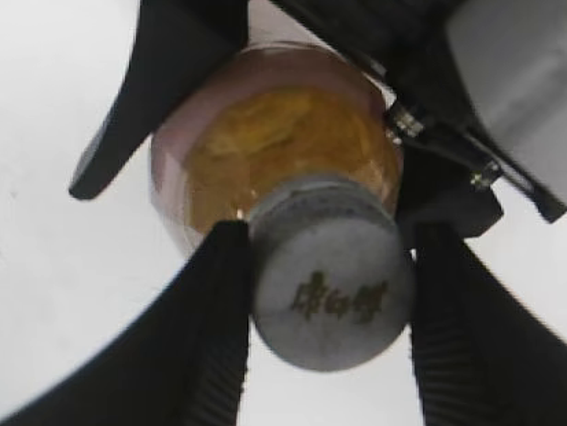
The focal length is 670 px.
Distance from the end of the fingers to the cap at <331, 290>, please. Tell me briefly. Answer: About 0.006 m from the cap at <331, 290>.
